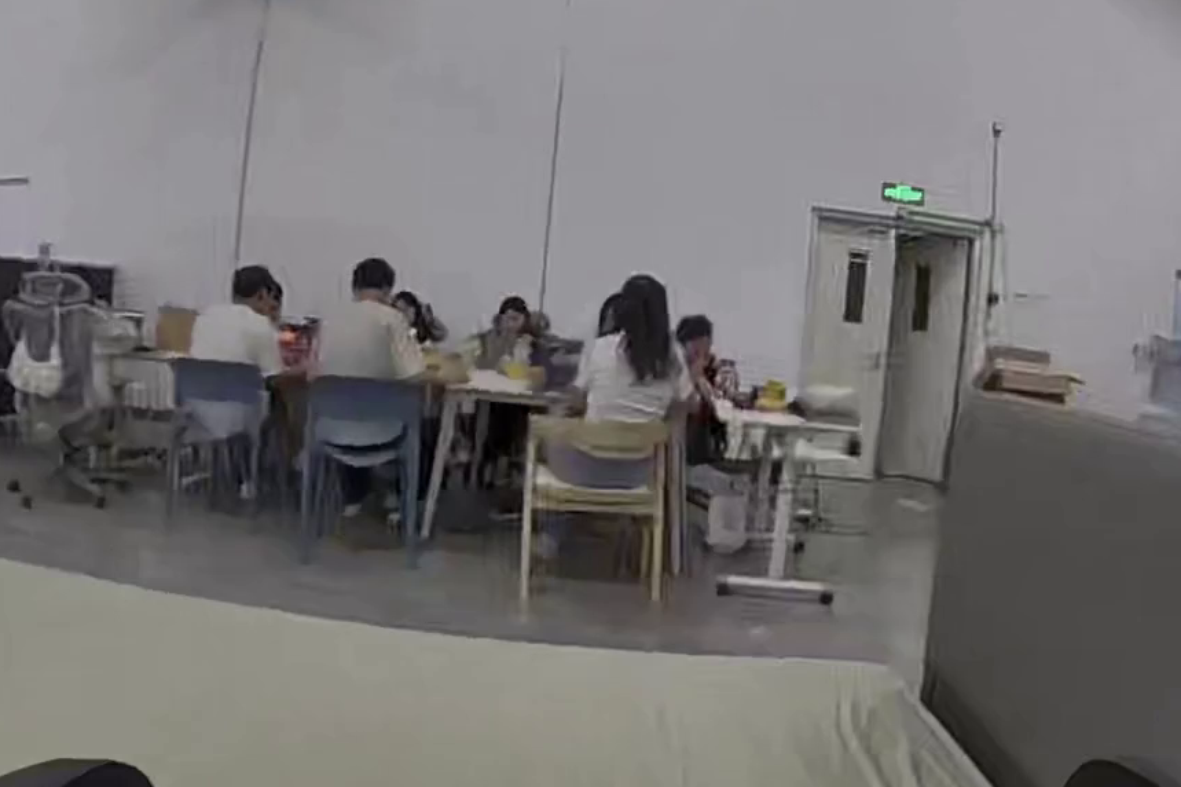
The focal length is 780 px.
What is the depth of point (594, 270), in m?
6.001
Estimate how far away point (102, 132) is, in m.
5.812
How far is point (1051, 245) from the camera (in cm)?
603.8
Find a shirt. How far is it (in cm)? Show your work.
Position in the image: (613, 391)
Opposite edges: (579, 370), (679, 395)
Size in pixels = √((679 − 579)² + (395 − 370)²) = 103 px
Real size ≈ 38.9 cm
Distance from the camera = focal length × real size / size in pixels = 780 × 38.9 / 103 = 294.6 cm
